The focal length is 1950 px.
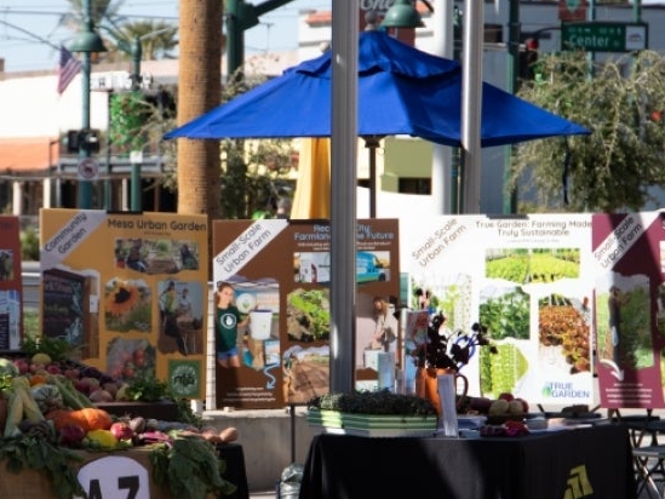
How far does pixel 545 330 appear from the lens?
13.3 metres

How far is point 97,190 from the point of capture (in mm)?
61973

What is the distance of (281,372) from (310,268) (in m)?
0.76

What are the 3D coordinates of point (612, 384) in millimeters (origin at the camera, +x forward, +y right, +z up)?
(13029, 1856, -898)

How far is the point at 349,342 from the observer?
10.5 meters

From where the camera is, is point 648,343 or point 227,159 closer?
point 648,343

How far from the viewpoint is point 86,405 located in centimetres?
862

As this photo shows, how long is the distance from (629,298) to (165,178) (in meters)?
28.4

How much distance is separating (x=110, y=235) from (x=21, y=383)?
523 centimetres

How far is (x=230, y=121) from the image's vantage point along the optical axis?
13.0 meters

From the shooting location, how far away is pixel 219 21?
17.8 metres

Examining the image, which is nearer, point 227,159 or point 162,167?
point 227,159

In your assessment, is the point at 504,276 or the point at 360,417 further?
the point at 504,276

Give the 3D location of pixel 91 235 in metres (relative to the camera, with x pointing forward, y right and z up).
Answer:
(13.27, -1.65, 0.10)

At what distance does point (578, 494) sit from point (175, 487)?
2.26 meters

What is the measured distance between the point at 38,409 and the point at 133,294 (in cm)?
529

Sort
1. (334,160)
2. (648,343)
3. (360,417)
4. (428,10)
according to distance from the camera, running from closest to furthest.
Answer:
(360,417)
(334,160)
(648,343)
(428,10)

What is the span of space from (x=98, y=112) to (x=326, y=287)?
62.0 m

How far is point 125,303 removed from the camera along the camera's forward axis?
1339cm

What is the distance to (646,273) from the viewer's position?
12888 millimetres

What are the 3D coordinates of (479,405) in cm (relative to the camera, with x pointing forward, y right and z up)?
(1006, 75, -80)

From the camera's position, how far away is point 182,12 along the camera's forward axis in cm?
1774

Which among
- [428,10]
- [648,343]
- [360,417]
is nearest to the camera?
[360,417]
